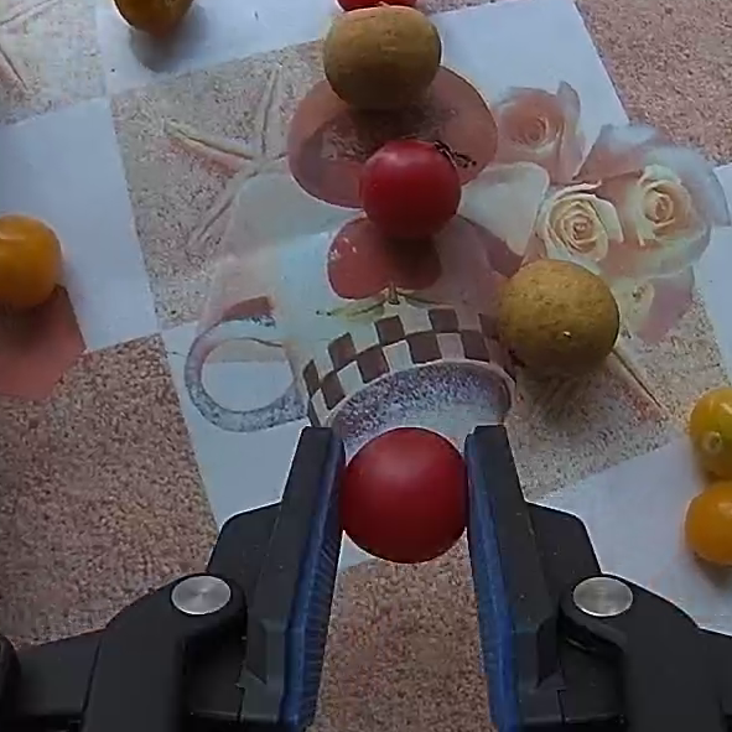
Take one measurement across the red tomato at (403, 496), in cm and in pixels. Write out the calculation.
True size: about 2.1 cm
Edge pixels: (403, 427), (403, 564)
Apparent size = 564 - 427 = 137 px
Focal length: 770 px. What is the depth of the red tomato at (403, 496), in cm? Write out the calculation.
Distance from the camera = focal length * true size / apparent size = 770 * 2.1 / 137 = 11.8 cm
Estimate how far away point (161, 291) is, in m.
0.172
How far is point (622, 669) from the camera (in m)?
0.069
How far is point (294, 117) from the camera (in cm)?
18.8
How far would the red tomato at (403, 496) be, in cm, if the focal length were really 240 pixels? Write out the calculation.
Distance from the camera = focal length * true size / apparent size = 240 * 2.1 / 137 = 3.7 cm
